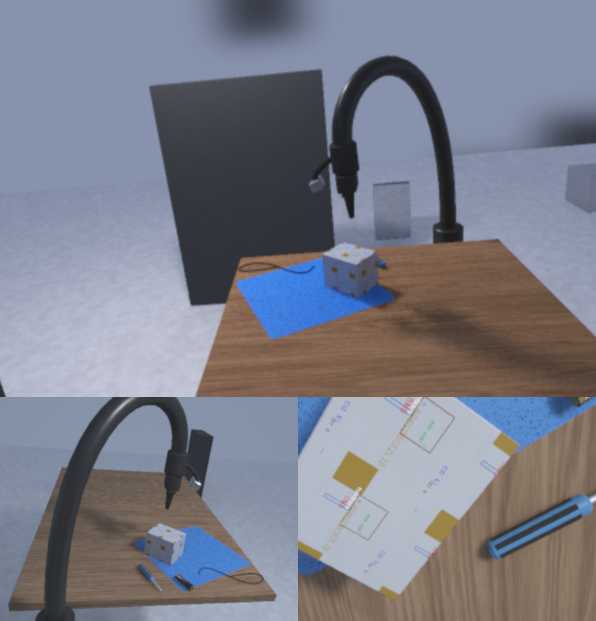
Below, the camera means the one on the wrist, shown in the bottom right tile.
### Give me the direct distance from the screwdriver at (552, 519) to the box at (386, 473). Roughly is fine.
6 inches

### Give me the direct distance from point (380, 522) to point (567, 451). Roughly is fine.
6 inches

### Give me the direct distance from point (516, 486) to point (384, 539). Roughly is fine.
5 inches

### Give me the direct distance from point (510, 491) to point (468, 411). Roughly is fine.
5 inches

